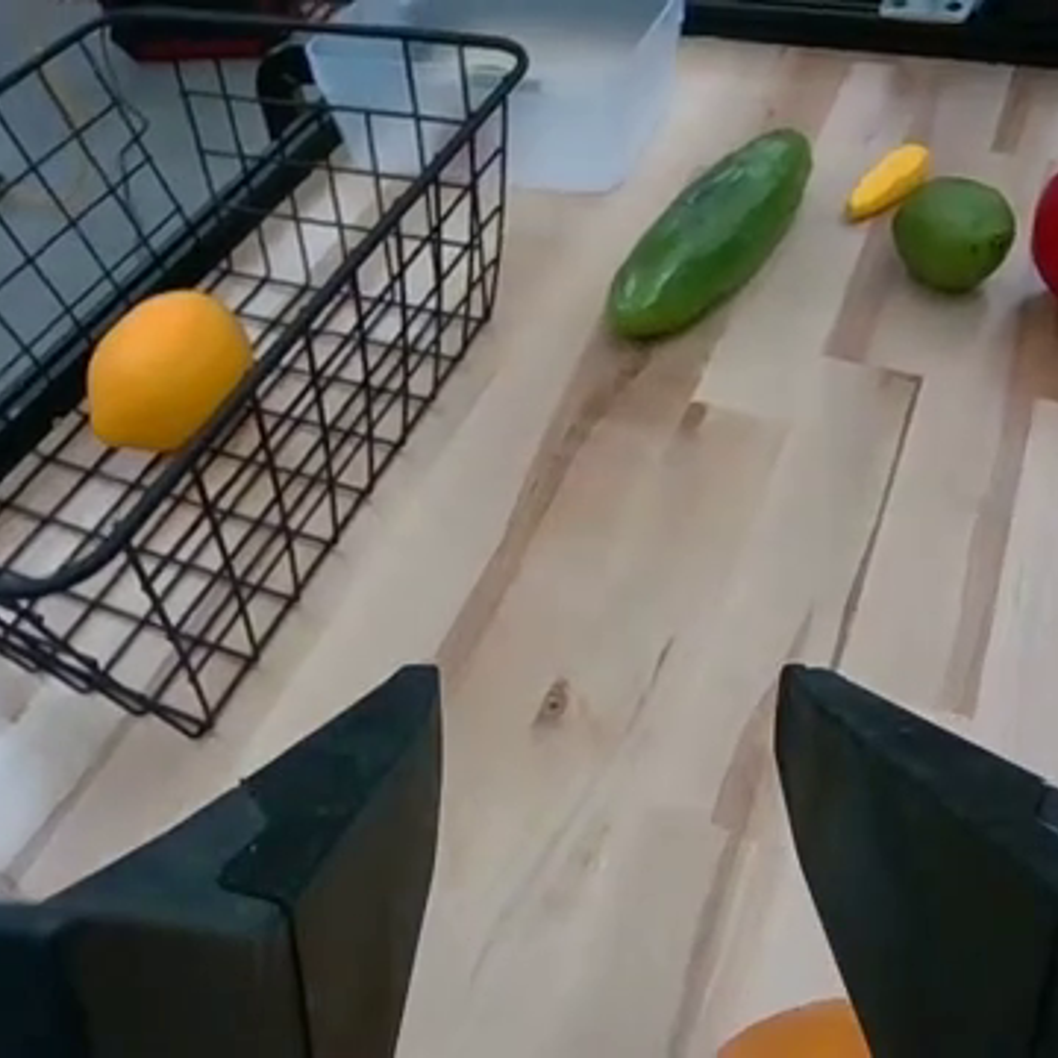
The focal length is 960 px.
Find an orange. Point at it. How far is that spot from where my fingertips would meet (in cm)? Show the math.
Where the fingertips would meet: pixel (613, 704), depth ~ 11.0 cm
Orange: pixel (174, 357), depth ~ 38.7 cm
Forward = object depth - fingertip depth = 38.7 - 11.0 = 27.7 cm
Right of the fingertips ~ -15.3 cm
Down from the fingertips ~ -9.3 cm
Total distance = sqrt(forward**2 + right**2 + down**2) = sqrt(27.7**2 + (-15.3)**2 + (-9.3)**2) = 33.0 cm
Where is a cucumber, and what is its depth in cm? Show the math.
Position in the image: (709, 239)
Edge pixels: (675, 199), (750, 274)
Span in the image = sqrt((750 - 675)**2 + (274 - 199)**2) = 106 px
Real span ~ 4.8 cm
Distance = focal length * real span / span in the image = 960 * 4.8 / 106 = 43.5 cm
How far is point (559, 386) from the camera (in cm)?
42.3
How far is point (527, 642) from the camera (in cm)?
34.1
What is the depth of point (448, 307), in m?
0.47
